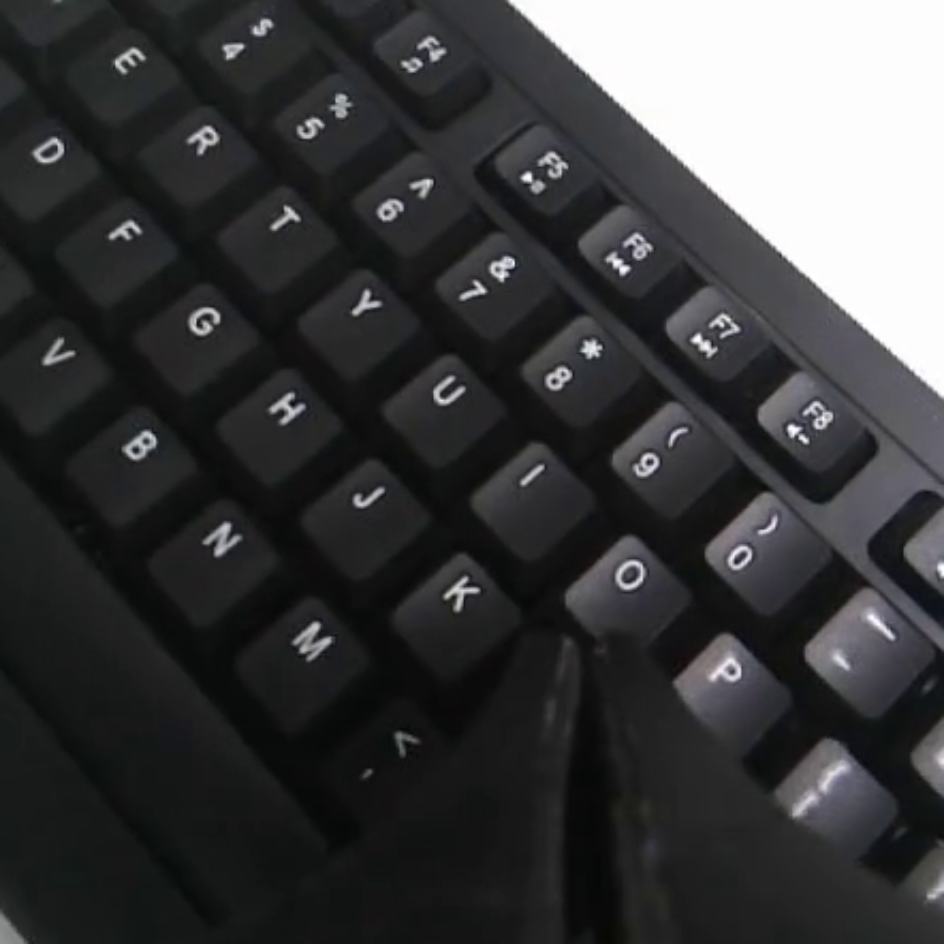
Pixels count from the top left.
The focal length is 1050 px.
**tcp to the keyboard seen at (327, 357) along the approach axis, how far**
Approximately 5.3 cm.

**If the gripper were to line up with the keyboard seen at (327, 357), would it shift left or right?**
Left.

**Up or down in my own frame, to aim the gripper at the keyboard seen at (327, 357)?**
Up.

